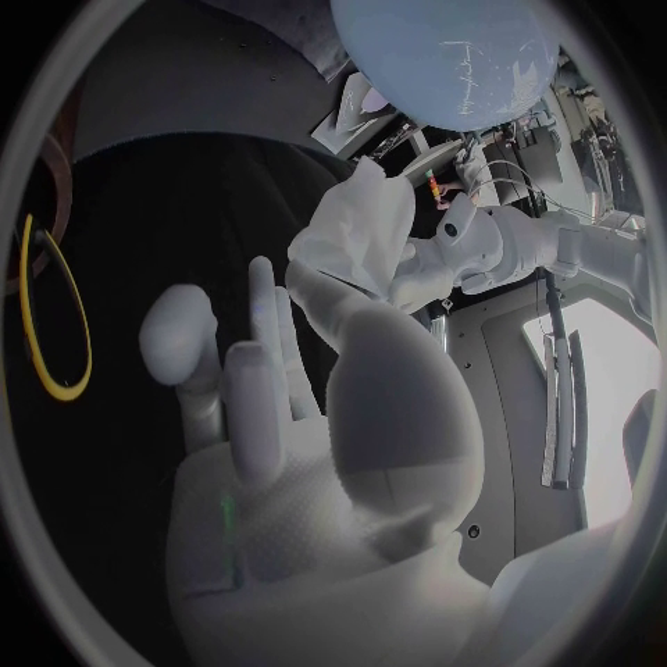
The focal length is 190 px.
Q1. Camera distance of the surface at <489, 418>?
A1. Roughly 116.0 centimeters

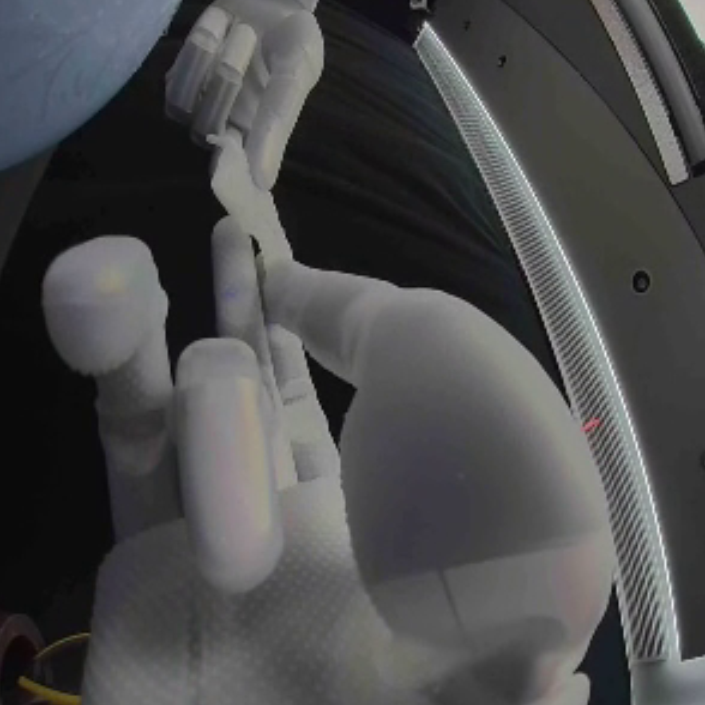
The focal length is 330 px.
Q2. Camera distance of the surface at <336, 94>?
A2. Roughly 126.5 centimeters

